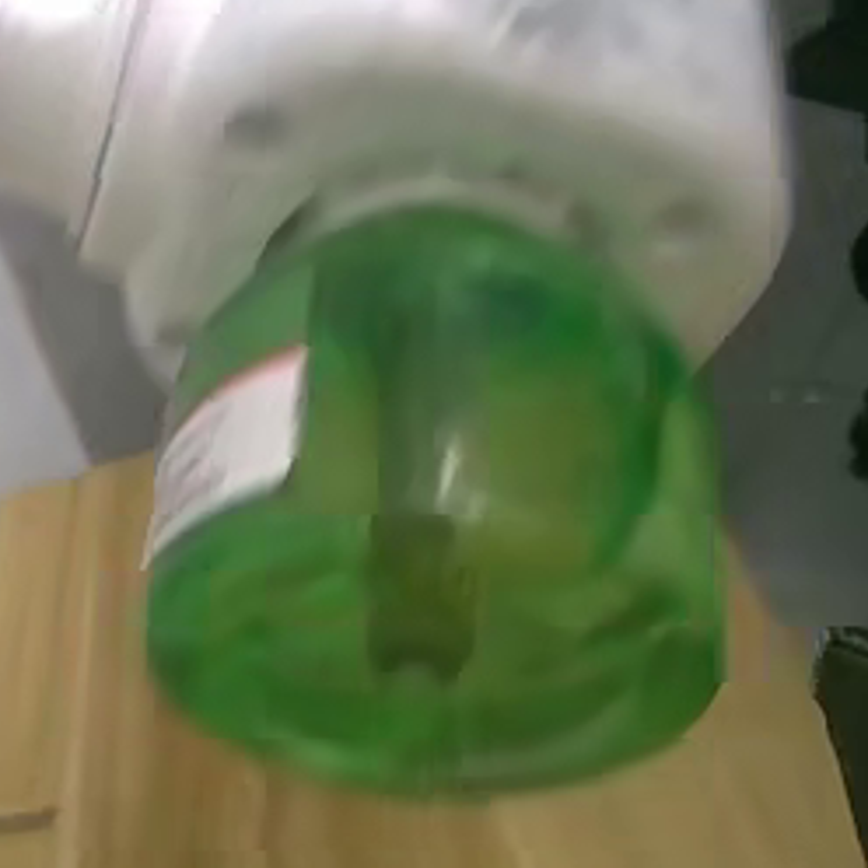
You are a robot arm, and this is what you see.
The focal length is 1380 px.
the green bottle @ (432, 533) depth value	95 millimeters.
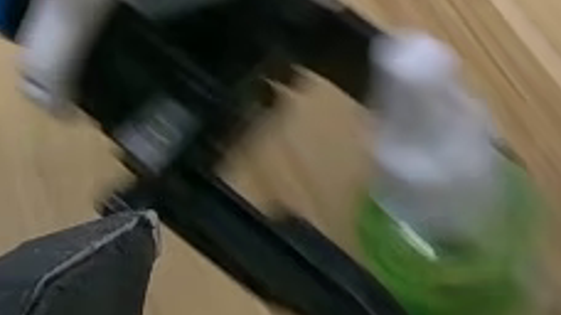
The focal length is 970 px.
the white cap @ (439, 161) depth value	233 millimeters.
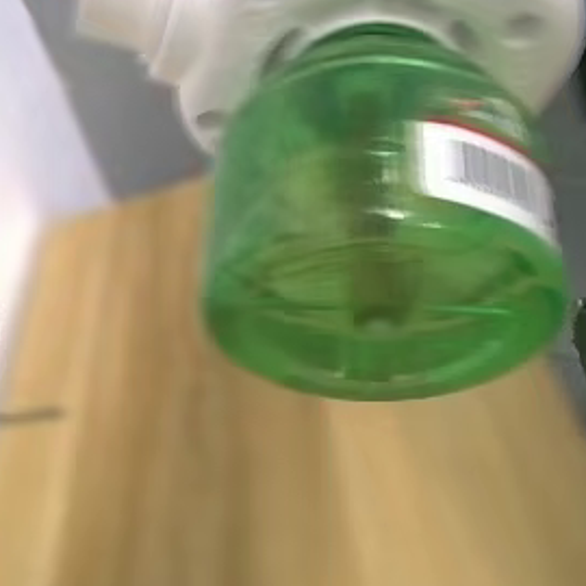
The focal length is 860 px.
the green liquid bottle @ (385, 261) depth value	98 millimeters.
